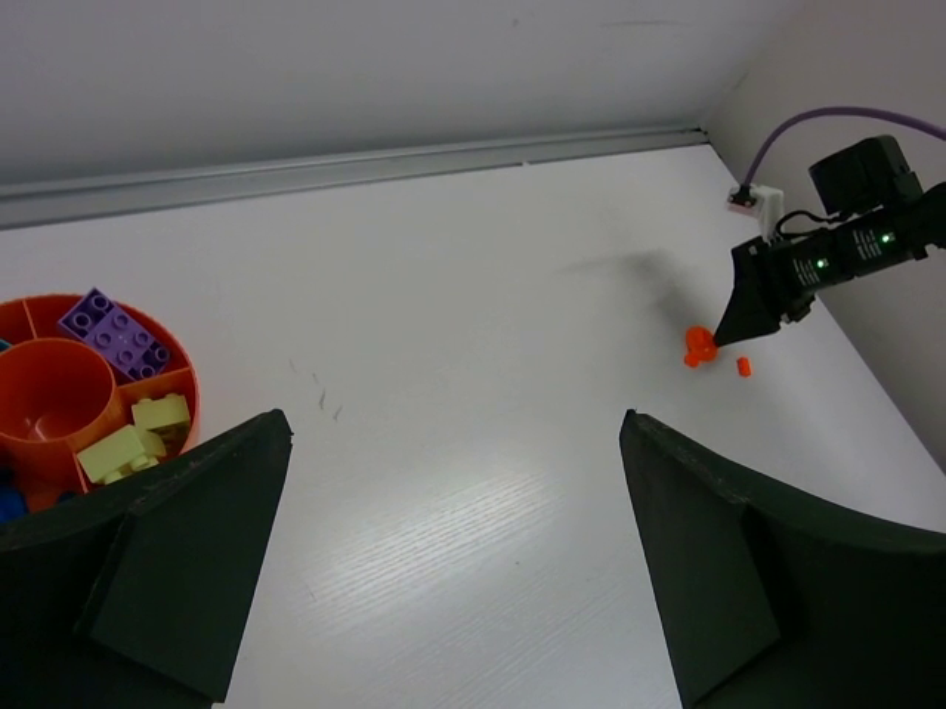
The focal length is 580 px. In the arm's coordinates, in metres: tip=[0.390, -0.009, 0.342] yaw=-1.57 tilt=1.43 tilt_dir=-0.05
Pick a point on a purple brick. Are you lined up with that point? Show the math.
Purple brick: pixel (96, 321)
Spot straight below the gripper: (311, 607)
Offset right in the image ≈ -0.162 m
Offset up in the image ≈ 0.143 m
Image right, in the arm's axes = (cos(yaw), sin(yaw)) = (cos(-1.57), sin(-1.57)) = (0.001, -1.000)
Image up, in the arm's axes = (-sin(yaw), cos(yaw)) = (1.000, 0.001)
Move = offset right · image right + offset up · image up = -0.162 · (0.001, -1.000) + 0.143 · (1.000, 0.001) = (0.143, 0.162) m
Target = tip + move = (0.390, -0.009) + (0.143, 0.162) = (0.533, 0.153) m
Length of the move = √(0.143² + 0.162²) = 0.216 m
Lined up (within 0.02 m)? 0.216 ≥ 0.02, so no
